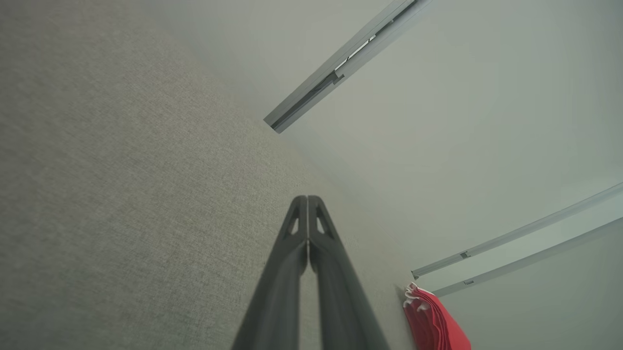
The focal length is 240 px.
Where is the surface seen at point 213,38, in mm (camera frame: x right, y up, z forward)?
(-237, 322, 590)

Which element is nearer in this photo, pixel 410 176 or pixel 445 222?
pixel 410 176

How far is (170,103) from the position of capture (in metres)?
0.242

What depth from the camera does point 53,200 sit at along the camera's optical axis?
0.130m

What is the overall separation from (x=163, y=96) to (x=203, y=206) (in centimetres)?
12.6

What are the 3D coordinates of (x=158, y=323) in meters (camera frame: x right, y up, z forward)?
(-0.090, -0.093, 0.140)

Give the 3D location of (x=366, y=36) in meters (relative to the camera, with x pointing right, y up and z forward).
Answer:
(0.142, 0.328, 0.593)

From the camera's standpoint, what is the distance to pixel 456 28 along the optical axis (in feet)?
1.890

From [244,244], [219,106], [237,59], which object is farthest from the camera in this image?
[237,59]

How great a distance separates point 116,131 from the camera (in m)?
0.180

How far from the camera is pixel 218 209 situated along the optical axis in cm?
21.4

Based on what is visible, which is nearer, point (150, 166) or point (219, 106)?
point (150, 166)

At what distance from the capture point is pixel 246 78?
654mm

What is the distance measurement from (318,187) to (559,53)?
29.31 inches

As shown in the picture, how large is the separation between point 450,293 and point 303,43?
1197 millimetres

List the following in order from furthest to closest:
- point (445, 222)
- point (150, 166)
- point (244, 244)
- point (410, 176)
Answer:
point (445, 222) > point (410, 176) > point (244, 244) > point (150, 166)

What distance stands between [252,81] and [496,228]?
44.32 inches

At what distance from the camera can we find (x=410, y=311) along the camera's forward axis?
1.358 ft

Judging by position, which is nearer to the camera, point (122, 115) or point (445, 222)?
point (122, 115)

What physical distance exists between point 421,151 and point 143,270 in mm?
808

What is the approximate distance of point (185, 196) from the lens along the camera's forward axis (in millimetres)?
195

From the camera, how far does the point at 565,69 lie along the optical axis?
2.013ft

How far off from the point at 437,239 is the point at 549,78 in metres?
0.713
